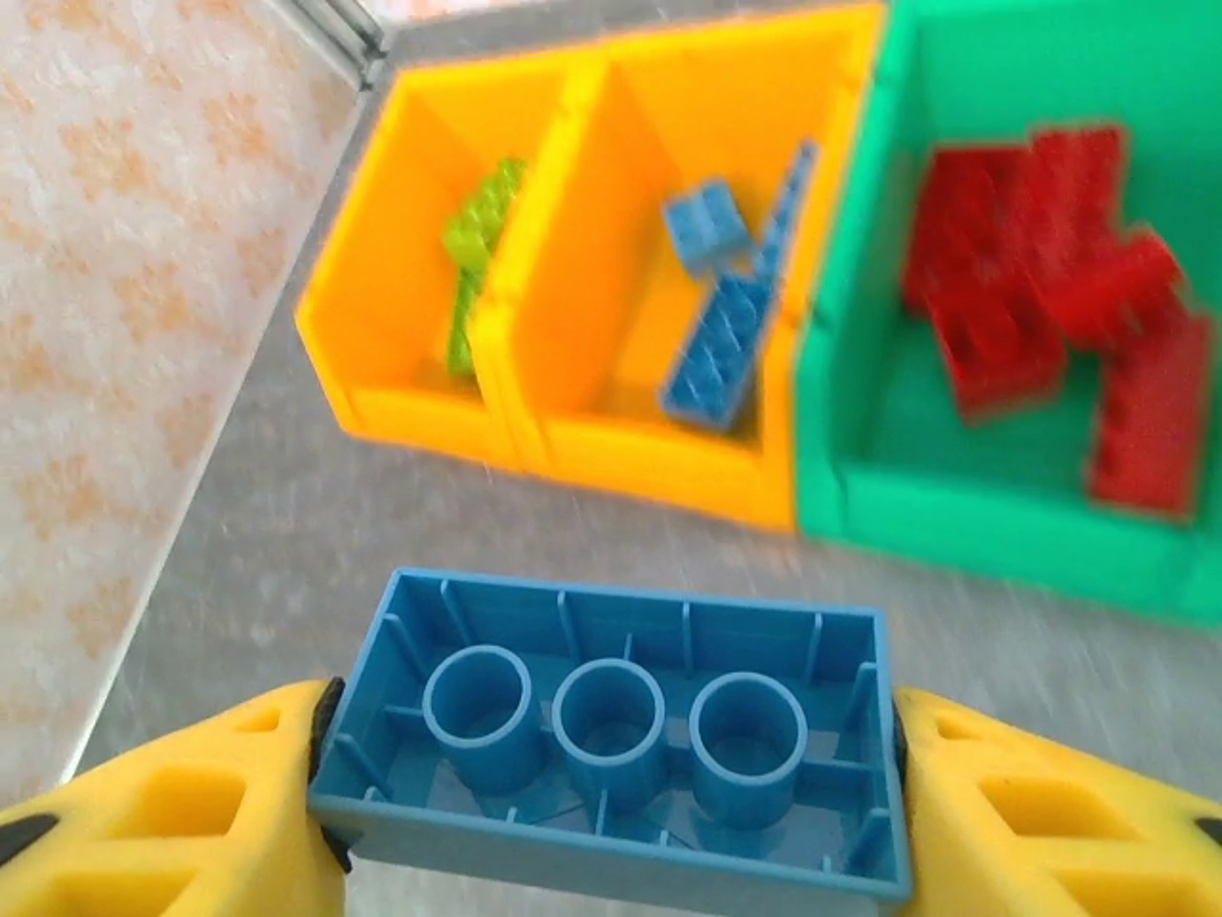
Query: I'd like the distance from the camera to the blue lego at pixel column 707, row 228. I need it in inches. Roughly is fine. Spell it out.
Result: thirteen inches
Query: 0.6 inches of clearance, enough for the blue lego at pixel column 707, row 228?
Result: no
